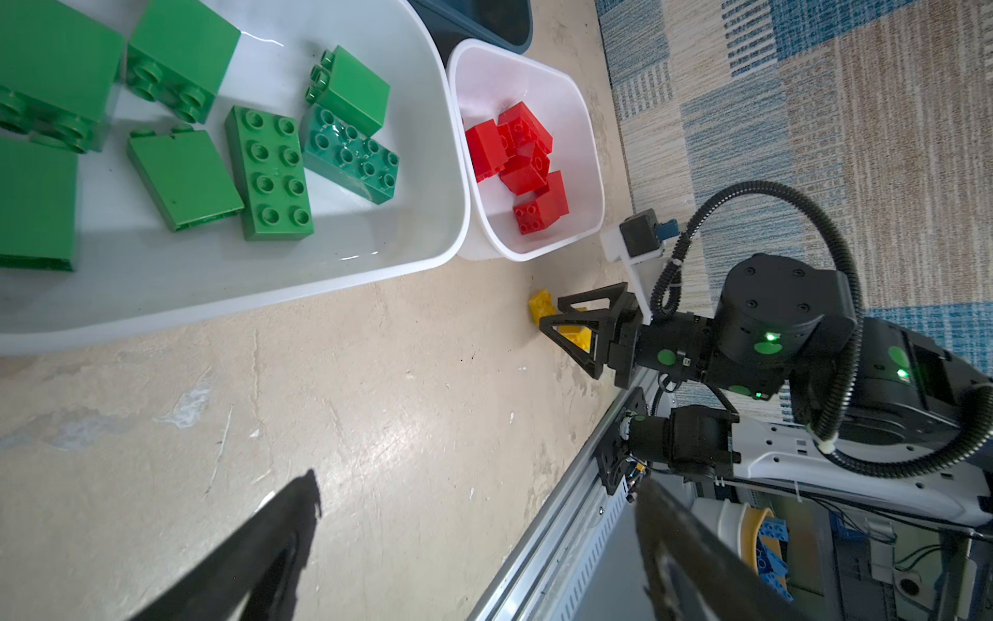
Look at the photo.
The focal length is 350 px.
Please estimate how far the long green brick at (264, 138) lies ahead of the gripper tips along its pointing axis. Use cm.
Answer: 15.1
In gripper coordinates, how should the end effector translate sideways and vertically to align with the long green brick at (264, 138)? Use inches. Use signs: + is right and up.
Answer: -4.6, 3.0
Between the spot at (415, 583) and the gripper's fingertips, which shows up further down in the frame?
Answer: the spot at (415, 583)
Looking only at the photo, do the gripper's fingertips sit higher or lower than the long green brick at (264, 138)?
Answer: lower
